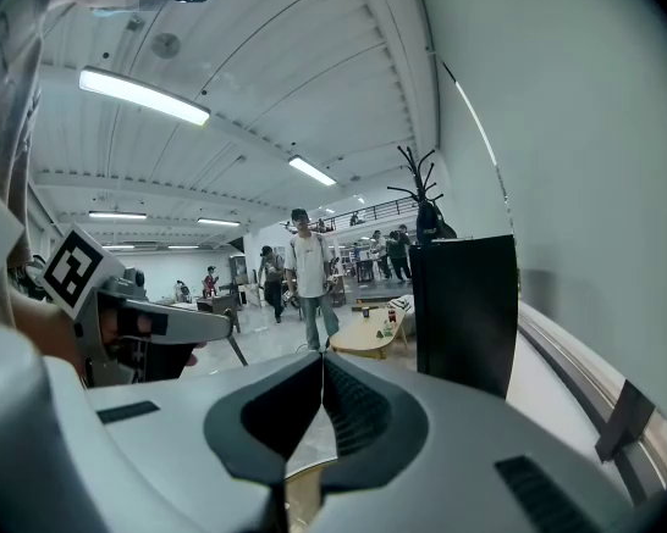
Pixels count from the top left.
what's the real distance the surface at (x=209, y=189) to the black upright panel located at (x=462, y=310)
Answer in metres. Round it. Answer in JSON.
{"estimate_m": 3.7}
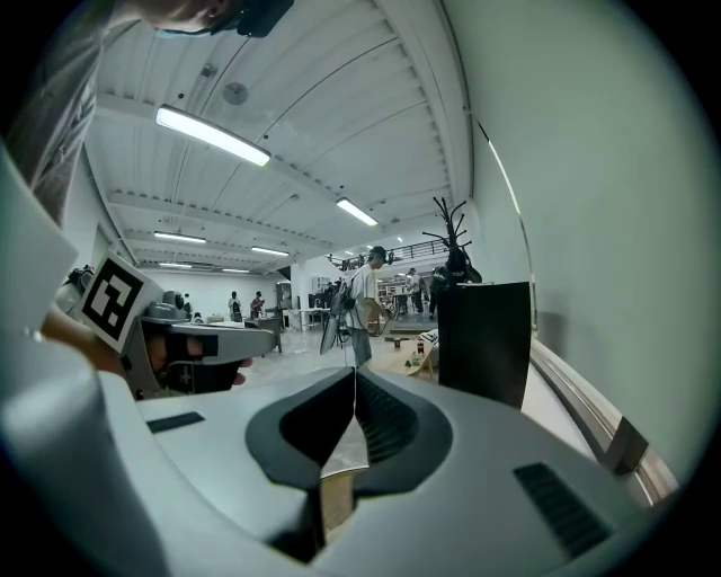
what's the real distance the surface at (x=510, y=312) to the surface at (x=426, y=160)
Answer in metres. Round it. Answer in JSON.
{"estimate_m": 2.2}
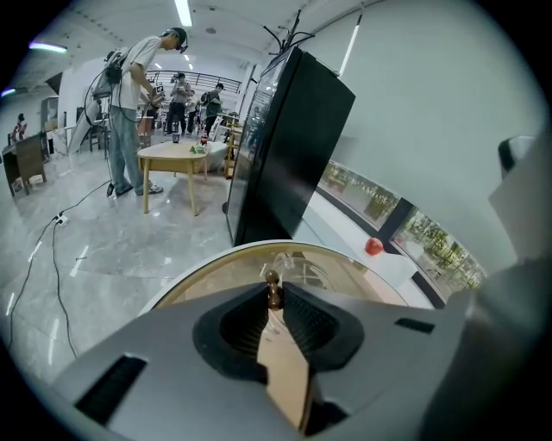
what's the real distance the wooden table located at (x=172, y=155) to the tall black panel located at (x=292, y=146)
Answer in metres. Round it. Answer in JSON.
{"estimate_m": 0.7}
